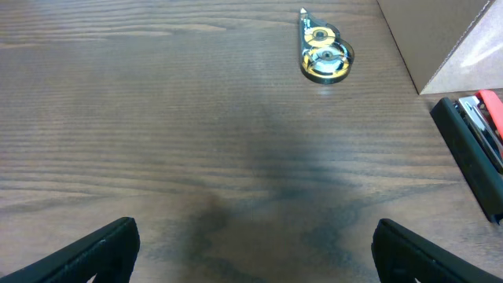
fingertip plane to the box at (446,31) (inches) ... 5
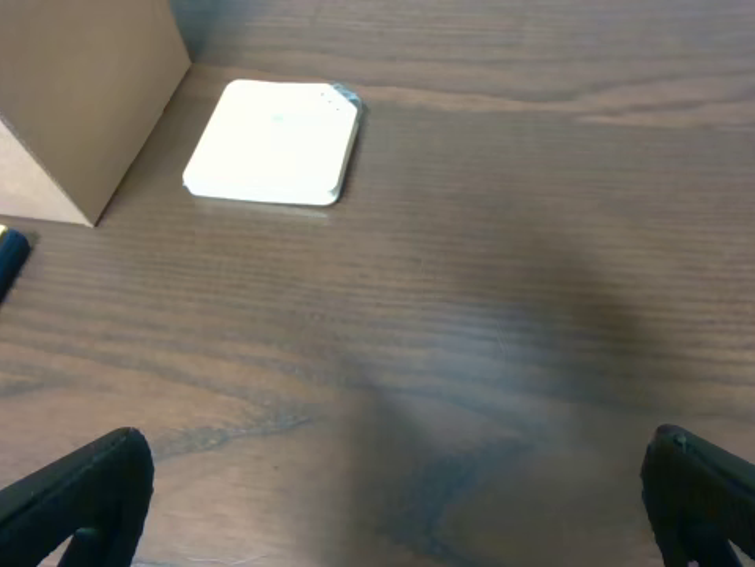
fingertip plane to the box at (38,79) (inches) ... 6
